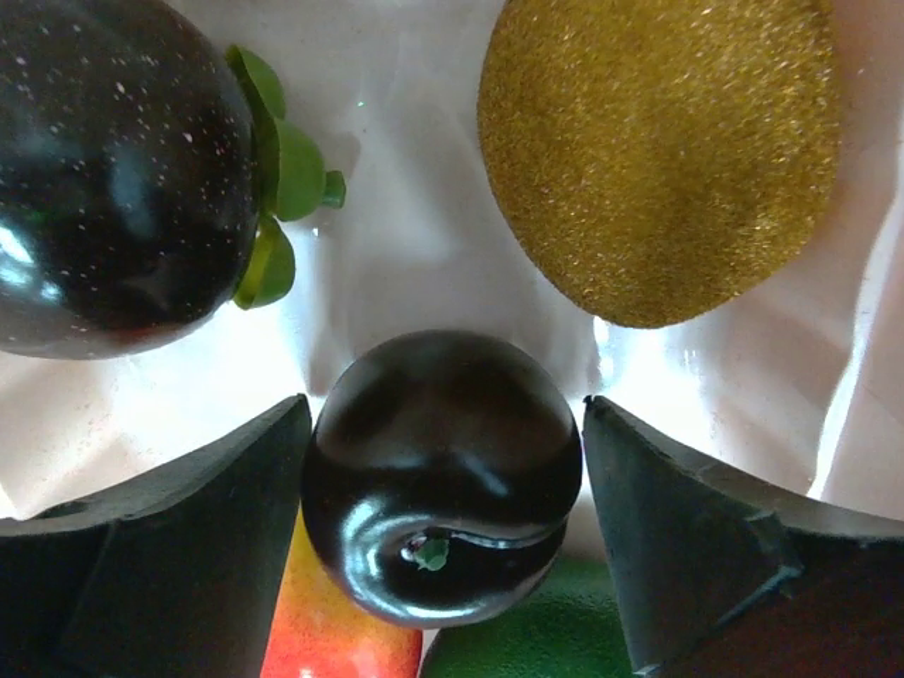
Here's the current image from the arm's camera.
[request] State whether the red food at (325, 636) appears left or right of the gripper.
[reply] left
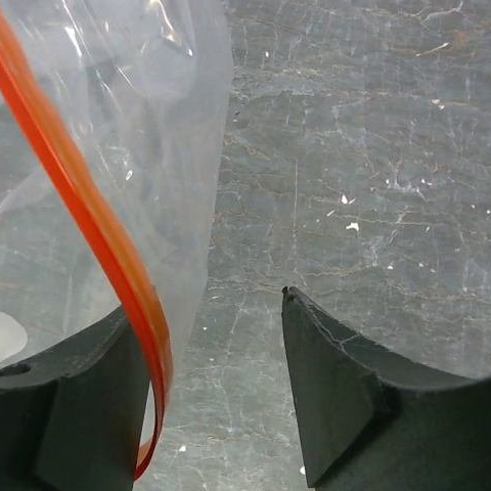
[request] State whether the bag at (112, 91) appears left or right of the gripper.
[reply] left
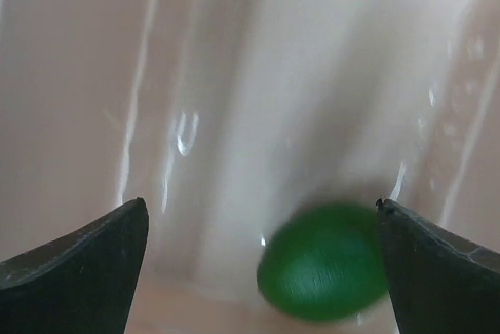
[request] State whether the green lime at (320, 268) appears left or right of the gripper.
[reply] right
